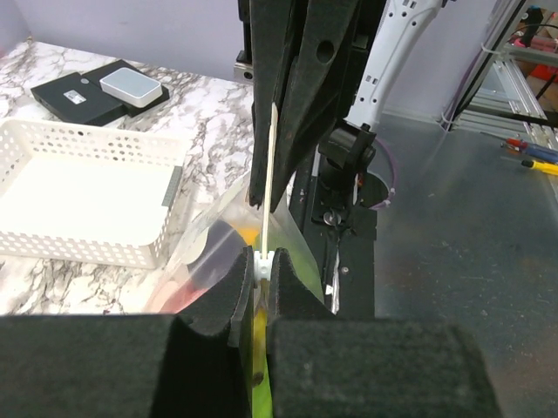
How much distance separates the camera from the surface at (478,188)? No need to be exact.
approx. 0.69 m

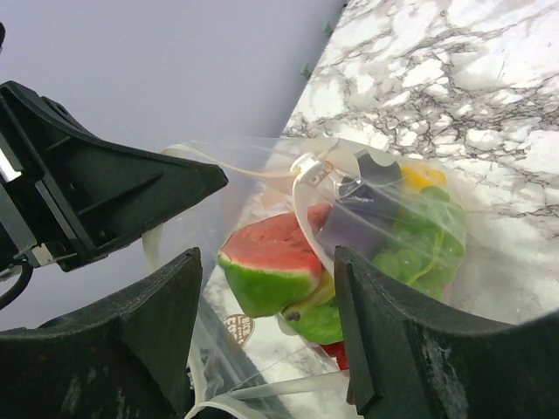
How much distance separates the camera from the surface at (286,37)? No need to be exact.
approx. 0.68 m

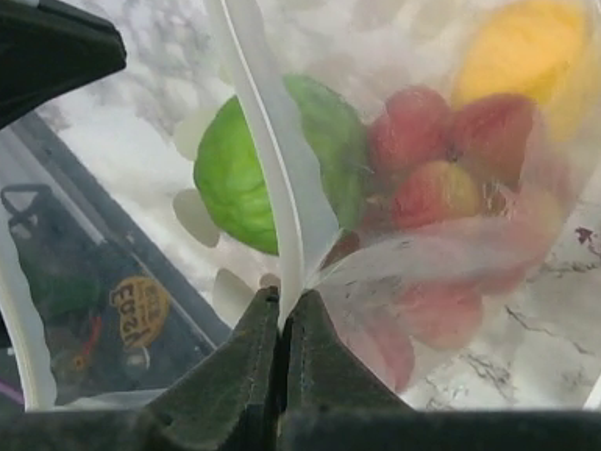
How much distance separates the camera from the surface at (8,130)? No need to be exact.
approx. 0.61 m

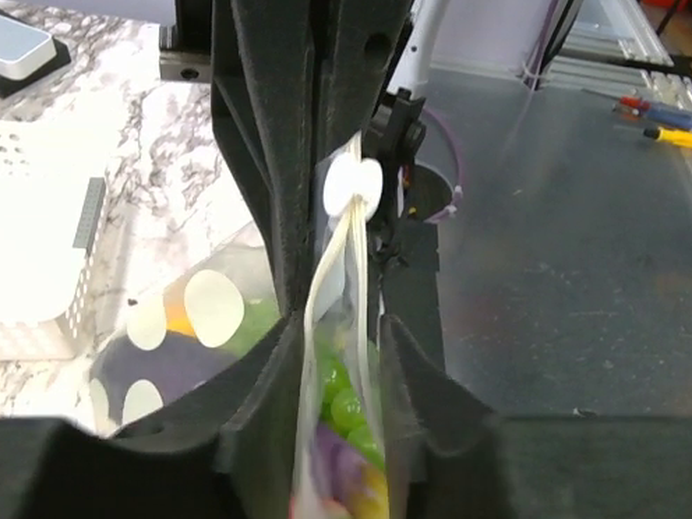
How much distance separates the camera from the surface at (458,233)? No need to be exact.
approx. 0.62 m

